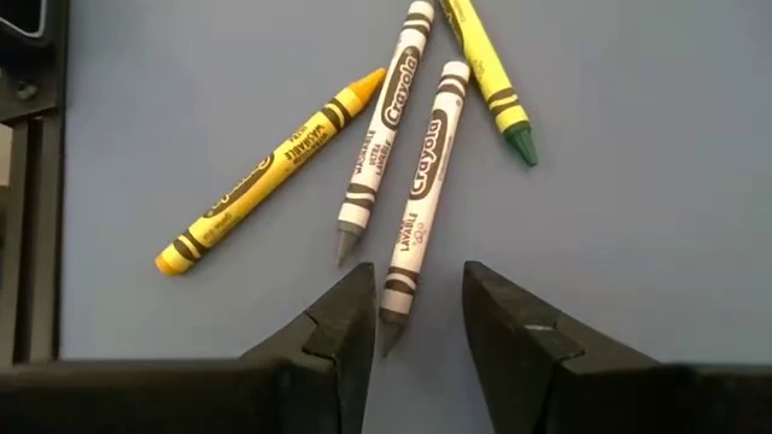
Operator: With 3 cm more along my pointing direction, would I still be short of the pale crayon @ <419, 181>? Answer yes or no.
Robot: no
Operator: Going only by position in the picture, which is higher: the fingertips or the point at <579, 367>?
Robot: the fingertips
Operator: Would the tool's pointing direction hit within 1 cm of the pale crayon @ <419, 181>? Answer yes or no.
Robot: no
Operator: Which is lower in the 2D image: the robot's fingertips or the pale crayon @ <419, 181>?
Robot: the robot's fingertips
